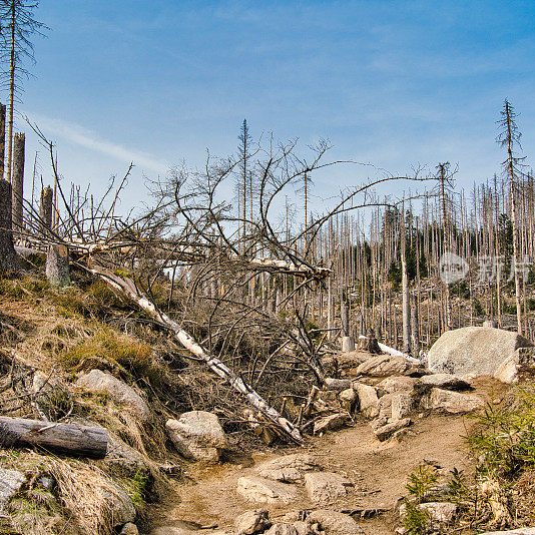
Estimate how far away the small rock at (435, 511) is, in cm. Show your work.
Endpoints: (418, 506), (457, 506)
True size ≈ 29.1 cm
Size in the image = 457 − 418 = 39 px
Focal length ≈ 490 px
Distance from the camera = focal length × true size / size in the image = 490 × 29.1 / 39 = 365.6 cm
